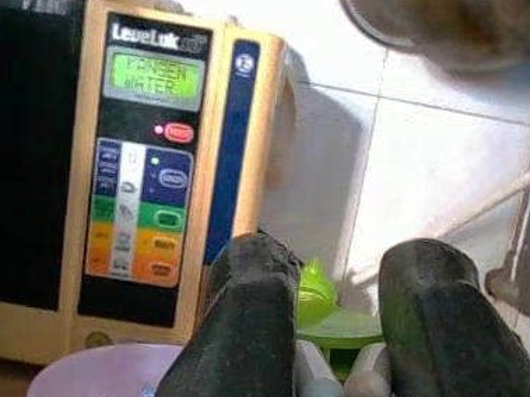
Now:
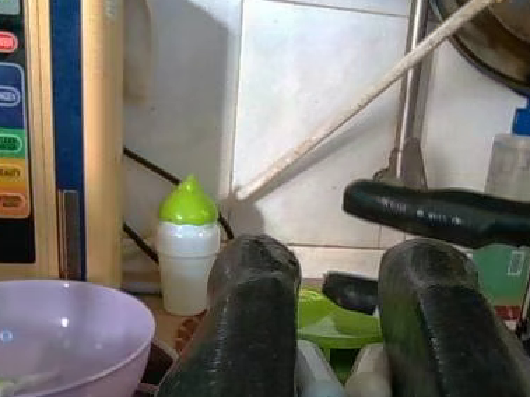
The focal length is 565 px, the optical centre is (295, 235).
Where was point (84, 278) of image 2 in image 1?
hidden
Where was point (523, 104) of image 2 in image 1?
out of view
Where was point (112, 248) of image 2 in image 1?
hidden
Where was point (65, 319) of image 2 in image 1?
hidden
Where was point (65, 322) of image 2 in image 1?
hidden
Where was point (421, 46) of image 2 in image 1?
out of view
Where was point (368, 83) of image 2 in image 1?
[490, 185]
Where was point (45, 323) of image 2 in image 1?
hidden
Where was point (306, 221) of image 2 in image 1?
hidden
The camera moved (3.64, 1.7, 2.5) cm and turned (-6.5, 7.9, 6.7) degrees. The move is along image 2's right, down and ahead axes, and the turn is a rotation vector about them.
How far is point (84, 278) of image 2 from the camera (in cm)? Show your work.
In image 1: hidden, so can't triangulate
Estimated depth ≈ 39.7 cm
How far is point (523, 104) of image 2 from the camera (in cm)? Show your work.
In image 1: out of view, so can't triangulate
Estimated depth ≈ 59.8 cm
